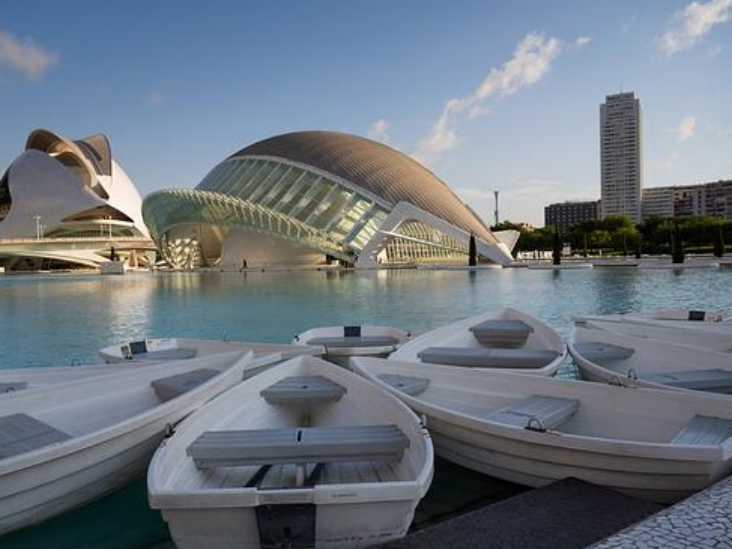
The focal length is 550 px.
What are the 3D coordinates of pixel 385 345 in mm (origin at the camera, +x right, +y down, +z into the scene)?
(366, 1356, 10585)

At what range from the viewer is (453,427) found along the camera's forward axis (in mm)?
5520

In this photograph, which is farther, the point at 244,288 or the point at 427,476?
the point at 244,288

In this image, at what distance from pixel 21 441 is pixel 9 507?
2.11ft

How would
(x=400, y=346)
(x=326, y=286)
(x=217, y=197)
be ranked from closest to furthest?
(x=400, y=346)
(x=326, y=286)
(x=217, y=197)

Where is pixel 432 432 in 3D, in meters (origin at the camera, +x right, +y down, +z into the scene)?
(0.70, 1.67, 5.86)

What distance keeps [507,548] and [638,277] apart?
36721mm

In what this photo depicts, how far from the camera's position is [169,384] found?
7097 millimetres

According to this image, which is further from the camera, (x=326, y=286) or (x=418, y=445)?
(x=326, y=286)

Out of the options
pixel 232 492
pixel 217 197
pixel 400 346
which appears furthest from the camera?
pixel 217 197

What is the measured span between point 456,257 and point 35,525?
52758 mm

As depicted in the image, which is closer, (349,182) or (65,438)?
(65,438)

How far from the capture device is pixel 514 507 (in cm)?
466

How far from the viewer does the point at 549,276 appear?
4114cm

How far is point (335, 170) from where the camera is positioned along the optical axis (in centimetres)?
5736

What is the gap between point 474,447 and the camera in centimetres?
547

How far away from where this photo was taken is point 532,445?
498 cm

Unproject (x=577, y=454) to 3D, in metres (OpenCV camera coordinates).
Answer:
(1.81, 1.55, 4.82)

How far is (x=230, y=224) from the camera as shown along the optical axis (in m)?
53.1

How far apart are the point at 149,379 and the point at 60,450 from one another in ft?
9.00

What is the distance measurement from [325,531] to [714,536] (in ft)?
8.21

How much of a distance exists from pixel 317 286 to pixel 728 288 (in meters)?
21.6

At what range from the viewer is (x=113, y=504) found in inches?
213
